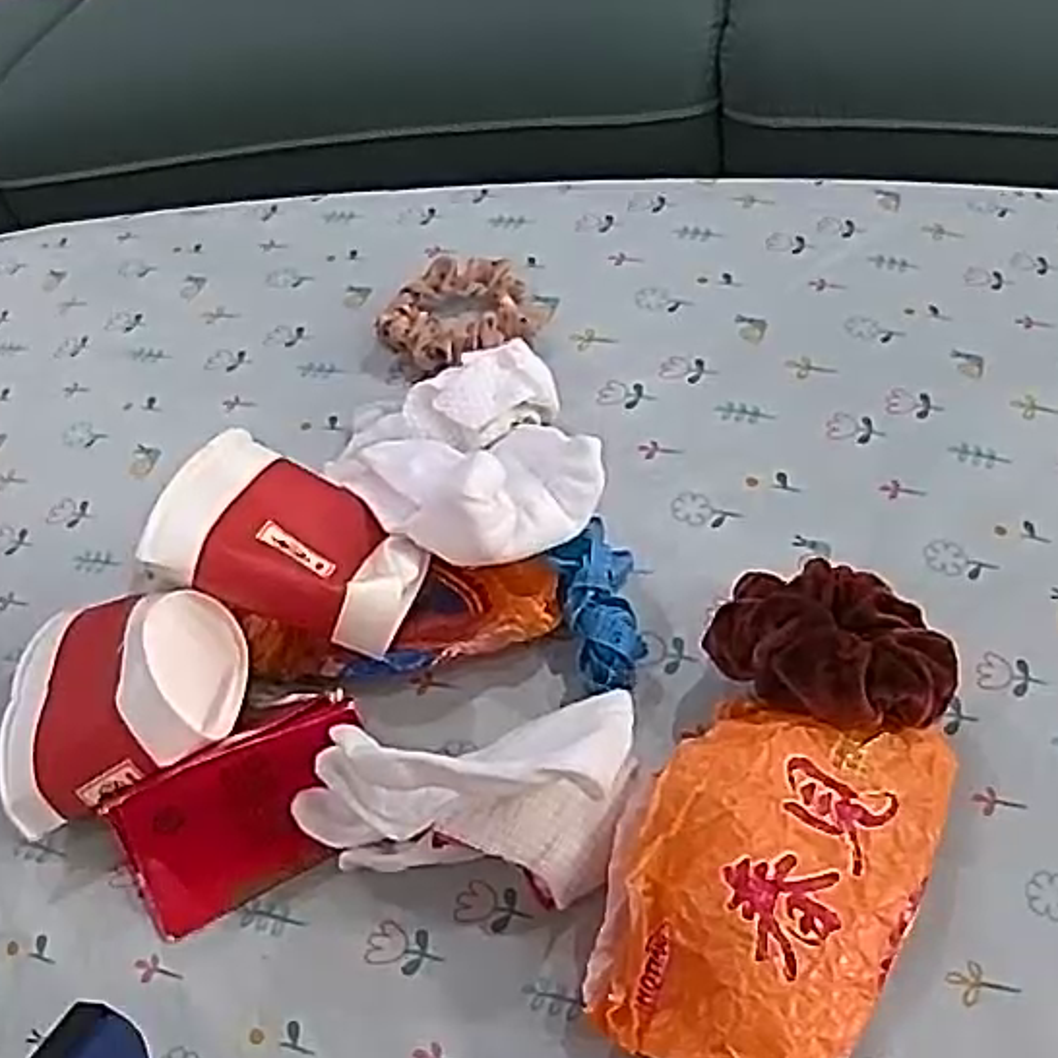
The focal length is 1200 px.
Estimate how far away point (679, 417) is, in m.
0.484
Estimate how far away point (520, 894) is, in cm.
35.9
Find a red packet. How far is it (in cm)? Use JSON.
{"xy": [208, 832], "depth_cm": 36.9}
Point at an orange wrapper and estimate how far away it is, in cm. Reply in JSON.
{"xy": [768, 884], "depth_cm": 32.2}
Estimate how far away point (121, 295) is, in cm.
57.9
